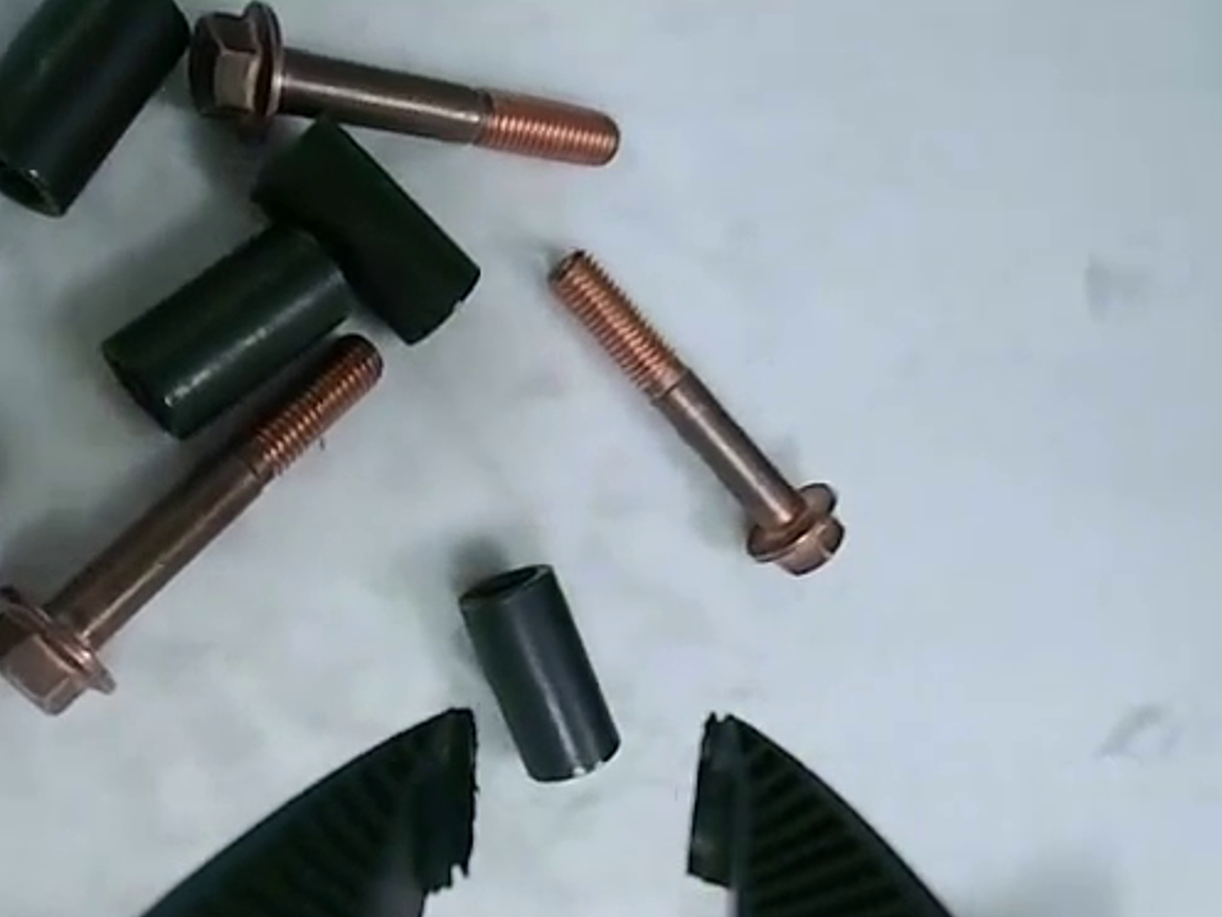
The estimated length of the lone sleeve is 36 millimetres.
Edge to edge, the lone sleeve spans 17 millimetres.
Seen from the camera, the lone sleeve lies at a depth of 184 millimetres.
